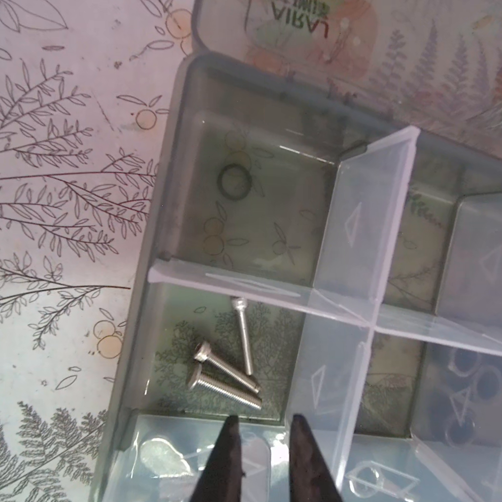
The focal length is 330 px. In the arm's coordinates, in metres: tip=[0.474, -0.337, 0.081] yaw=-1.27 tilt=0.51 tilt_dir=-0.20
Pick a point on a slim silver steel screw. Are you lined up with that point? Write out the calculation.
Slim silver steel screw: at (203, 355)
Where the gripper would land: (237, 353)
Offset right in the picture ≈ -0.015 m
Offset up in the picture ≈ 0.003 m
Picture right, in the arm's axes = (cos(yaw), sin(yaw)) = (cos(-1.27), sin(-1.27)) = (0.296, -0.955)
Picture up, in the arm's axes = (-sin(yaw), cos(yaw)) = (0.955, 0.296)
Move = offset right · picture right + offset up · picture up = -0.015 · (0.296, -0.955) + 0.003 · (0.955, 0.296) = (-0.002, 0.015) m
Target = tip + move = (0.474, -0.337) + (-0.002, 0.015) = (0.472, -0.322) m
Length of the move = √((-0.002)² + 0.015²) = 0.015 m
Lined up (within 0.02 m)? 0.015 < 0.02, so yes
